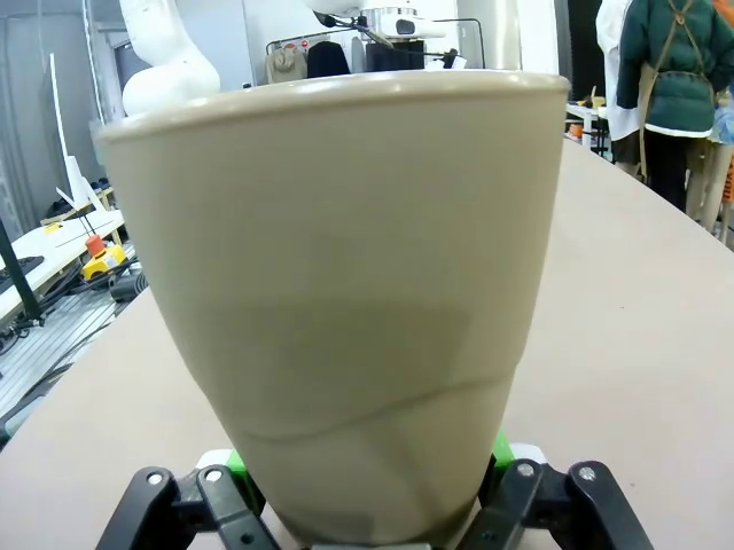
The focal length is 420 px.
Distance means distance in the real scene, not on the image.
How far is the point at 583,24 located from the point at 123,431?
14.993 feet

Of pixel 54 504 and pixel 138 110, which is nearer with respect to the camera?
pixel 54 504

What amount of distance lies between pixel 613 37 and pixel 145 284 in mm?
2071

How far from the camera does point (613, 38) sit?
1440 mm

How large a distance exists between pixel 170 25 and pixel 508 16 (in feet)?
11.929

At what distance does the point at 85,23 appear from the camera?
2.341m

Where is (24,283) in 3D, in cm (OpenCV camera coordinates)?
(-51.5, -1.0, 46.9)

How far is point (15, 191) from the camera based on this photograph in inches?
81.60

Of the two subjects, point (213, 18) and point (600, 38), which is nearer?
point (600, 38)

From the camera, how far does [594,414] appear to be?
185 millimetres

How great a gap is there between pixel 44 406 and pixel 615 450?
1.197 ft

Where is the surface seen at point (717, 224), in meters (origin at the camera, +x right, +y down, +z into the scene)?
(2.410, -0.456, 2.118)

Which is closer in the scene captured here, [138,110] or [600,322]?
[600,322]

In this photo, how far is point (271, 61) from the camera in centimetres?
343.3

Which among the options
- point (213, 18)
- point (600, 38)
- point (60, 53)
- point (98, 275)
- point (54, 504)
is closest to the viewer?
point (54, 504)

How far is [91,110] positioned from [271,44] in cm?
177.6

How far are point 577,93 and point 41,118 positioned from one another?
4750mm

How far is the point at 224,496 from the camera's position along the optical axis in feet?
0.288

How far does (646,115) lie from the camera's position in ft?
4.457

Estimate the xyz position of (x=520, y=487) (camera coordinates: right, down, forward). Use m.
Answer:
(0.036, 0.047, 0.087)

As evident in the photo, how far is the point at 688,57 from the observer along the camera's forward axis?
1.117 m

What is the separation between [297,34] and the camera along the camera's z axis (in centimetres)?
335.9

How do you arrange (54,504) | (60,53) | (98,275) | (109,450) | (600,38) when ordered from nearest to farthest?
(54,504) → (109,450) → (98,275) → (600,38) → (60,53)
